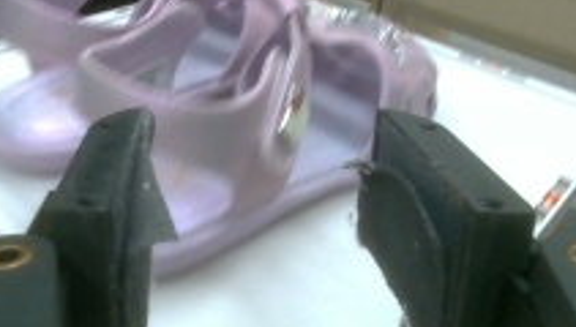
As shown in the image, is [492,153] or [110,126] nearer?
[110,126]

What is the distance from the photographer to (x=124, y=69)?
18.0cm

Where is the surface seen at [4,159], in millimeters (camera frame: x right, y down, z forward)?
(-97, -1, 193)

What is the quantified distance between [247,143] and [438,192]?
85 mm

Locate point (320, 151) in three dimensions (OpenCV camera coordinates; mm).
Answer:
(11, -5, 218)

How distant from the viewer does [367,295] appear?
0.586 ft

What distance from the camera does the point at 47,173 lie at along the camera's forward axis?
7.74 inches

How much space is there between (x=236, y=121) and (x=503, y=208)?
0.093m

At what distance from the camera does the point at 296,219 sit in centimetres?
20.3

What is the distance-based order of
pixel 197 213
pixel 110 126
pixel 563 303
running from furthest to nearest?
1. pixel 197 213
2. pixel 110 126
3. pixel 563 303

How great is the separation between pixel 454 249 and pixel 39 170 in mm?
159

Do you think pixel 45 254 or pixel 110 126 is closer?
pixel 45 254

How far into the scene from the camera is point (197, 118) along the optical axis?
0.507 feet

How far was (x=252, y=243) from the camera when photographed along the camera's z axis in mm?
190

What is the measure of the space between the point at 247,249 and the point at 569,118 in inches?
7.13

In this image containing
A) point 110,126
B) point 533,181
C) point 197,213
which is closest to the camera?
point 110,126

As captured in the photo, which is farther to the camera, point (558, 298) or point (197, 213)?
point (197, 213)

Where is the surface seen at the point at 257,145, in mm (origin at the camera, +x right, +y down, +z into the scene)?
(-9, -5, 163)

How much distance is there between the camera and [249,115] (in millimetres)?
159

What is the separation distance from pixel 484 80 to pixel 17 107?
227 mm

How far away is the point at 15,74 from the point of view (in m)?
0.253

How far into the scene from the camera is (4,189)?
0.613ft

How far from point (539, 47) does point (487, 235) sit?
162.1 centimetres
